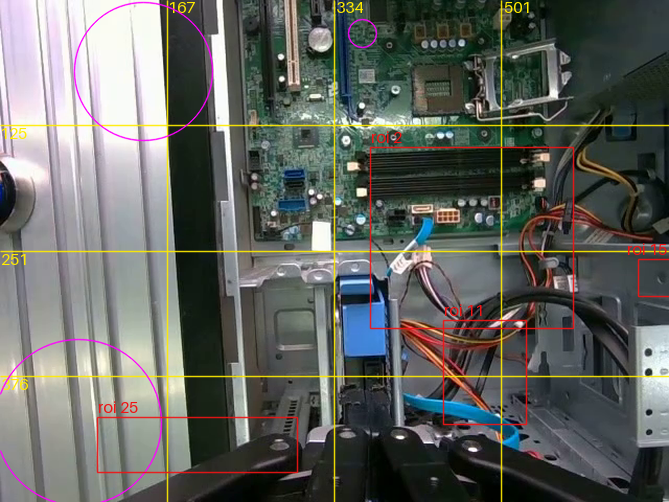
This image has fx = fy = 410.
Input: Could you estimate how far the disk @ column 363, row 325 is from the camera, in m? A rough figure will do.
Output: 0.20
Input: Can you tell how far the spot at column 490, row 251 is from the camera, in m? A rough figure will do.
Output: 0.35
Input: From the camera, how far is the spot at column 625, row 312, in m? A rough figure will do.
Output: 0.25
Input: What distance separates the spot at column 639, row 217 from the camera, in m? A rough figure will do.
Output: 0.35
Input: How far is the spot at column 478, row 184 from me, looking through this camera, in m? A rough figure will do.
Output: 0.33
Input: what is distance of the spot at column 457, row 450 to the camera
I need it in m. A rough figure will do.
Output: 0.11
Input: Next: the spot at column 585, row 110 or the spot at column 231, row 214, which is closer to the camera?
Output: spot at column 231, row 214
